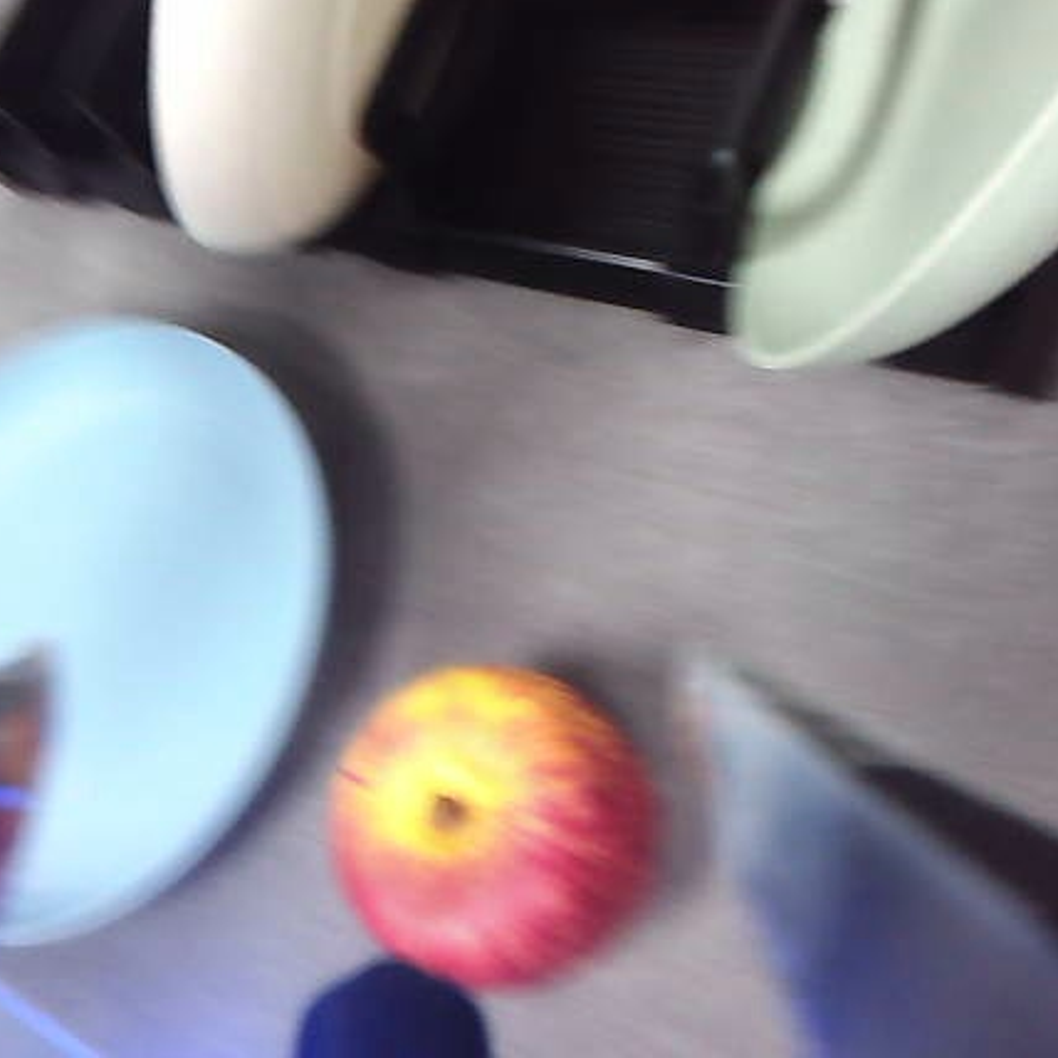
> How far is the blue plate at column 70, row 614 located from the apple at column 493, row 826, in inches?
7.6in.
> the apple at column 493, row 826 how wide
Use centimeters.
7.7cm.
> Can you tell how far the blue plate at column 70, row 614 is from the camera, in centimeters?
37.8cm.
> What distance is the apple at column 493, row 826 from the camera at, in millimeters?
237mm.
